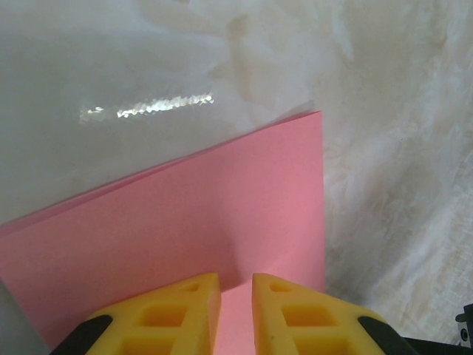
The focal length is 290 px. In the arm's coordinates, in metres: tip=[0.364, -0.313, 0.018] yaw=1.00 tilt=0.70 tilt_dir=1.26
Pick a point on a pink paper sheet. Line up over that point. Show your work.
Pink paper sheet: pixel (233, 210)
Spot straight below the gripper: (228, 282)
Error right in the picture ≈ 0.001 m
Error up in the picture ≈ 0.026 m
Picture right, in the arm's axes = (cos(yaw), sin(yaw)) = (cos(1.00), sin(1.00)) = (0.540, 0.841)
Picture up, in the arm's axes = (-sin(yaw), cos(yaw)) = (-0.841, 0.540)
Move = error right × picture right + error up × picture up = 0.001 × (0.540, 0.841) + 0.026 × (-0.841, 0.540) = (-0.021, 0.015) m
New position = tip + move = (0.364, -0.313) + (-0.021, 0.015) = (0.343, -0.298) m
Distance to move = √((-0.021)² + 0.015²) = 0.026 m
Lined up to begin with (within 0.02 m)? 0.026 ≥ 0.02, so no
